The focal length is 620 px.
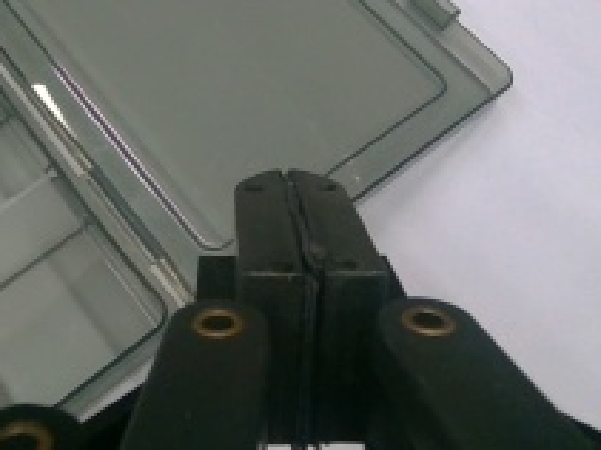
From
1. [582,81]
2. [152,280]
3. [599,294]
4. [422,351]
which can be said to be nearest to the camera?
[422,351]

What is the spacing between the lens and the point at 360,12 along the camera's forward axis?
0.231 metres

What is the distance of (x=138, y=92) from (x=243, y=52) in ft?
0.134

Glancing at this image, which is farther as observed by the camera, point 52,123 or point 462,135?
point 462,135

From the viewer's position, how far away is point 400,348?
0.070 meters

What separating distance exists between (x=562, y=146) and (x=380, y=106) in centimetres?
6.4

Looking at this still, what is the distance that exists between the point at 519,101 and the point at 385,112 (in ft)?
0.159

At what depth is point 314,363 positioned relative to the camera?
83 millimetres

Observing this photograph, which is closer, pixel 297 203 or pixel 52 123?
pixel 297 203

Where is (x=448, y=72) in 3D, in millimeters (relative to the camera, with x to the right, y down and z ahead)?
(53, -55, 226)

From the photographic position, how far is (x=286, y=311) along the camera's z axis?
0.080 m

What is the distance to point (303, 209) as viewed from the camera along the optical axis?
97mm

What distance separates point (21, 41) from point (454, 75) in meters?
0.155

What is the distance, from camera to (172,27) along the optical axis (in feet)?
0.718

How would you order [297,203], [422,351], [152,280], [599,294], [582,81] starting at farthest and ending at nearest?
[582,81] → [599,294] → [152,280] → [297,203] → [422,351]

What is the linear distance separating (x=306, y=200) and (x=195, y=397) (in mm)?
47

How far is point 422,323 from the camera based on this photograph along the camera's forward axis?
7.5 centimetres

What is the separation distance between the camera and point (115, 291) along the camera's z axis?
18.5 centimetres

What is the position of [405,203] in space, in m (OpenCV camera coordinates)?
(0.034, -0.007, 0.209)

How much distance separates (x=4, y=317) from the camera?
0.584ft

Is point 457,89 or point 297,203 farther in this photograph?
point 457,89

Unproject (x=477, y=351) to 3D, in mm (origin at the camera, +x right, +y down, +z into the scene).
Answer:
(19, 13, 70)

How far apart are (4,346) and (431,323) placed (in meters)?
0.146
